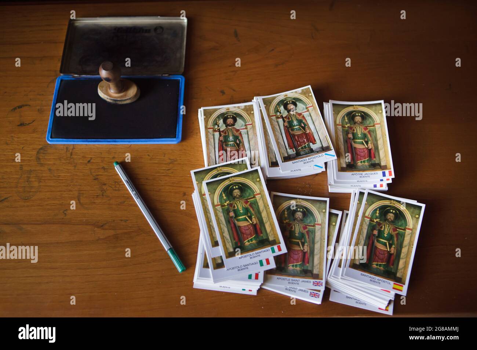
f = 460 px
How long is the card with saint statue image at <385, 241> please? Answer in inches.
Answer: About 4in, I think.
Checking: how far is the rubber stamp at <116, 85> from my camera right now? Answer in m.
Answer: I'd estimate 0.61m.
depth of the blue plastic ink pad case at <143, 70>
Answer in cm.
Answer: About 65cm.
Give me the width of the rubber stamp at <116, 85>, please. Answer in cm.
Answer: The rubber stamp at <116, 85>: about 4cm.
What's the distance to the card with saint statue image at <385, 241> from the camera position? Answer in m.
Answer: 0.55m, roughly.
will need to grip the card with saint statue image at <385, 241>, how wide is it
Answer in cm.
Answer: I'd say 8cm.
